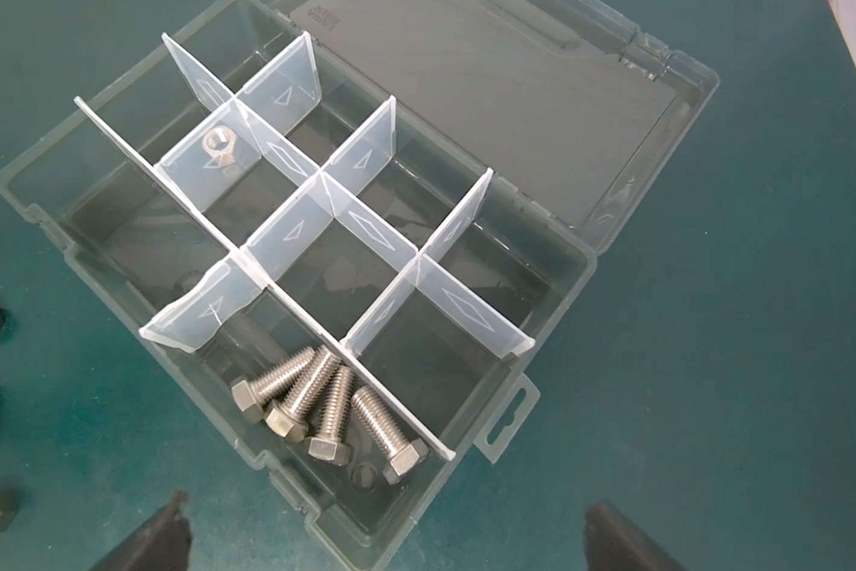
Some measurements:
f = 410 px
Prompt: Annotating this image, I draw a line starting at the gripper and ending at the lid. Does it head right or left?
A. left B. right
Response: B. right

Prompt: Imagine walking toward the camera from a point far beyond both objects along its line of sight. Which would you reach first, the silver hex bolt at (405, 452) or the lid?
A. the lid B. the silver hex bolt
Response: A. the lid

Prompt: If the camera's view of one object were obstructed by the other after lining them up, which would be doing the obstructing, the silver hex bolt at (405, 452) or the lid?
A. the silver hex bolt B. the lid
Response: A. the silver hex bolt

Prompt: Would telling the robot to swing its gripper leftward in the camera frame send it away from it or toward it, with respect to the lid?
A. away from it B. toward it
Response: A. away from it

